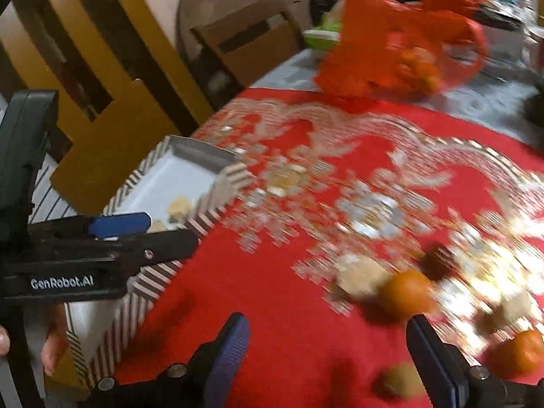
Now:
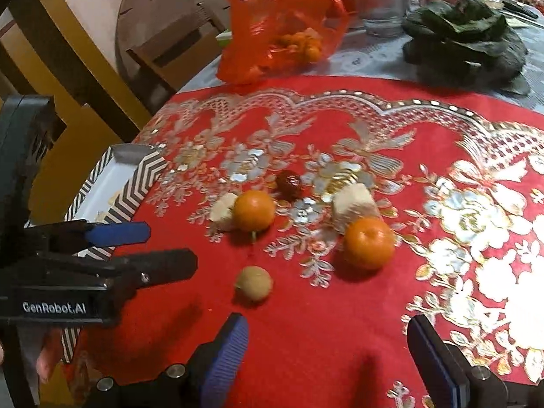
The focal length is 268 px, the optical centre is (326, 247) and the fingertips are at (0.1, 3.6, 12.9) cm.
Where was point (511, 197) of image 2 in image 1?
out of view
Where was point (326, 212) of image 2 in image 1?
[481, 306]
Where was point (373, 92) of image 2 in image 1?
[505, 154]
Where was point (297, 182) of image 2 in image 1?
[448, 259]
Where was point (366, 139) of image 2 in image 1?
[510, 217]
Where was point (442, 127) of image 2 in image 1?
out of view
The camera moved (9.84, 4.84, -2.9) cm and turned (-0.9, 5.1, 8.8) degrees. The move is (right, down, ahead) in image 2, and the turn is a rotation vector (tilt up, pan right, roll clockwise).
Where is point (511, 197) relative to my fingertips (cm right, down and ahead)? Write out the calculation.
In image 1: out of view, so can't triangulate
Depth: about 17.0 cm
Right of the camera: about 14.4 cm
Down from the camera: about -3.9 cm
Offset = (right, down, depth) - fingertips = (14.4, -3.9, 17.0) - (0.1, 3.6, 12.9) = (14.3, -7.5, 4.1) cm
Would the fingertips close on that exact spot? no
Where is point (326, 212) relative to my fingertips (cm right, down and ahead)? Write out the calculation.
In image 1: (481, 306)
Lens distortion: too large to triangulate
Depth: about 20.6 cm
Right of the camera = (x - centre x) * depth / focal length = (326 - 326) * 20.6 / 268 = 0.0 cm
Down from the camera = (y - centre y) * depth / focal length = (212 - 247) * 20.6 / 268 = -2.7 cm
Offset = (right, down, depth) - fingertips = (0.0, -2.7, 20.6) - (0.1, 3.6, 12.9) = (-0.1, -6.3, 7.7) cm
Would the fingertips close on that exact spot? no
